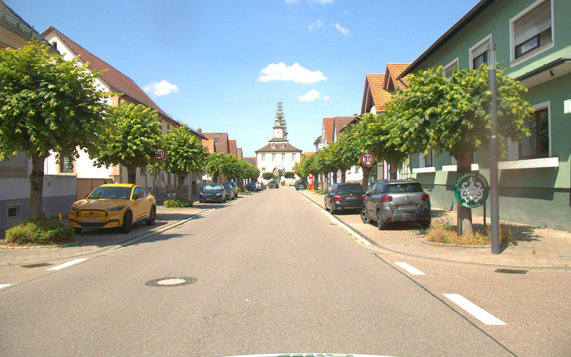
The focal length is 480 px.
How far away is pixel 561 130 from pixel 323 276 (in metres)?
9.48

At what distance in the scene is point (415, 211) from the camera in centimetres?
1559

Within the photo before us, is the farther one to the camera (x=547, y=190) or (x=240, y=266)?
(x=547, y=190)

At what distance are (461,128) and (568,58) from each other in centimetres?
327

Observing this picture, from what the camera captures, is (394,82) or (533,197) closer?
(533,197)

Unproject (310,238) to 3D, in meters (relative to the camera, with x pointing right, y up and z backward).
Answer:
(0.60, -1.74, -14.04)

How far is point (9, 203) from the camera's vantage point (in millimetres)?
17729

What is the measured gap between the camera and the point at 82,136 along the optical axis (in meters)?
12.9

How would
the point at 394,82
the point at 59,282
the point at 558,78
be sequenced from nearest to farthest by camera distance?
the point at 59,282 → the point at 558,78 → the point at 394,82

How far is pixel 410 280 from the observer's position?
7.66m

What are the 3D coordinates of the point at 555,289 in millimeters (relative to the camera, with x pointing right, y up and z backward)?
(3845, -1578, -6962)

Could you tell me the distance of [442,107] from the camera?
11.7 m

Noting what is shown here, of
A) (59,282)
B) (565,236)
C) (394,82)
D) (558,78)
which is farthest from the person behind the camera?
(394,82)

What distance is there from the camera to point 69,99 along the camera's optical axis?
12.5 metres

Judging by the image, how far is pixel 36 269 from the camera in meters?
9.49

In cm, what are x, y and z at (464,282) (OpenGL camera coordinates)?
(274, -159, -752)

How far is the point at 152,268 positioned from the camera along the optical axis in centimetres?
889

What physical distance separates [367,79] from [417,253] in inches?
1223

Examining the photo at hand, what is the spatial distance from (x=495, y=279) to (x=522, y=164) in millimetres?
8619

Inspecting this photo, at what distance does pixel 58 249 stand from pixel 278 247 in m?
5.63

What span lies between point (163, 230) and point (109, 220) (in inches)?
88.8

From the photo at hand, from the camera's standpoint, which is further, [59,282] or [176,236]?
[176,236]

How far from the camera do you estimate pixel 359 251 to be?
1111 cm
